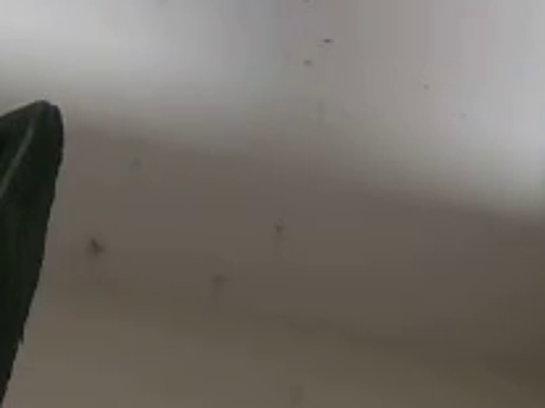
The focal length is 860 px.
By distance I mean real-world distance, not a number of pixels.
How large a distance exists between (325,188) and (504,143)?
0.07 meters

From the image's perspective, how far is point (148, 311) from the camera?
303mm

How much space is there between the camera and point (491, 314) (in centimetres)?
32.1

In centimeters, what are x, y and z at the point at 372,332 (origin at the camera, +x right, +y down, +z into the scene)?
(3.8, 4.8, 32.3)

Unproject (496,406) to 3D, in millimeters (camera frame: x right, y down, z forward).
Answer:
(73, 66, 280)

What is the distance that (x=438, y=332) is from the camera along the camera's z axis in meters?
0.33

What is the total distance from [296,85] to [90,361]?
0.12m

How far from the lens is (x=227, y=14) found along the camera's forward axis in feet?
0.99

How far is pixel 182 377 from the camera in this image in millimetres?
265

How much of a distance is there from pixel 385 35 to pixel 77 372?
15.2 centimetres

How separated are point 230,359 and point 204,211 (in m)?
0.06

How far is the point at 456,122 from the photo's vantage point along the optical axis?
0.31m

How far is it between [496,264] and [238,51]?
0.402ft

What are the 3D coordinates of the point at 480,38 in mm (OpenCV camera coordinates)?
(74, -59, 299)

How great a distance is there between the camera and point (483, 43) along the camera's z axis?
0.984 ft

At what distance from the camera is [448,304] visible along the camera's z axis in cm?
32.4

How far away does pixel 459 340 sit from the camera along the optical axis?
1.056 feet

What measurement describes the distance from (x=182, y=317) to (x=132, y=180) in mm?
53
